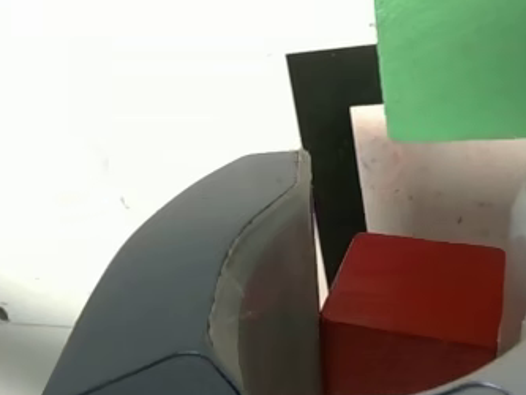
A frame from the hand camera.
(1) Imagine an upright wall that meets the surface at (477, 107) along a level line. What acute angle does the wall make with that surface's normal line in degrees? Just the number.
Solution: 3
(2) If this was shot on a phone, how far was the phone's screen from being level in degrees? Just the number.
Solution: 33
